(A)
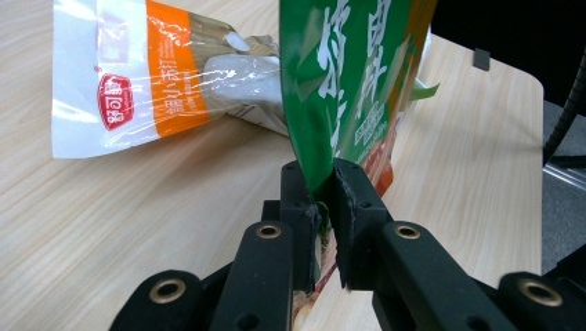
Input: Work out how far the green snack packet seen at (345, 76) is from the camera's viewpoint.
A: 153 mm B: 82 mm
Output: B
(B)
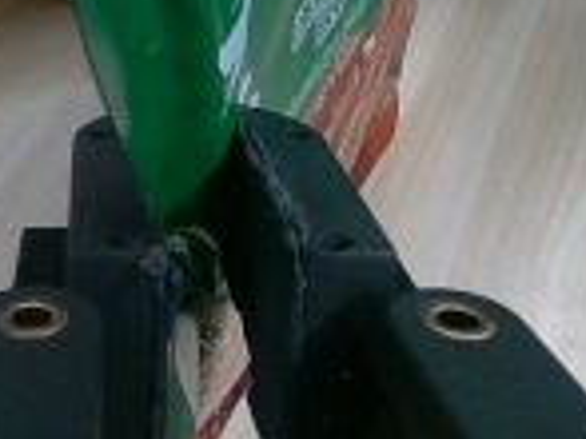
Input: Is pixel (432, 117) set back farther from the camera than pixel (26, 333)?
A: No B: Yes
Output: B
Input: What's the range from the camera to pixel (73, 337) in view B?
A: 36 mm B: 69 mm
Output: B
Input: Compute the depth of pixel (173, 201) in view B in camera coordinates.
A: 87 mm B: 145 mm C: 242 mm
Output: A
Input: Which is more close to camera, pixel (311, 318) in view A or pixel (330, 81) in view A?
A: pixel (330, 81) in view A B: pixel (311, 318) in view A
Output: A
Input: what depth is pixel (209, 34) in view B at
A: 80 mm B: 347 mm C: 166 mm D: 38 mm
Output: A
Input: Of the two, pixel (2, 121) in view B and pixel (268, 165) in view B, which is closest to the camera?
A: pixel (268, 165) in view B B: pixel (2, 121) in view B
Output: A
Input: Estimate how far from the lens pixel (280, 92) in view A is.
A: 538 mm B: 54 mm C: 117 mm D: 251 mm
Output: D
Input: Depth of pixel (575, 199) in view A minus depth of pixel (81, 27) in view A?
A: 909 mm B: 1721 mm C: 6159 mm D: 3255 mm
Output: A
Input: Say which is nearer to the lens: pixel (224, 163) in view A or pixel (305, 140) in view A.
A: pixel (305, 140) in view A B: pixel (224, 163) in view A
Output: A
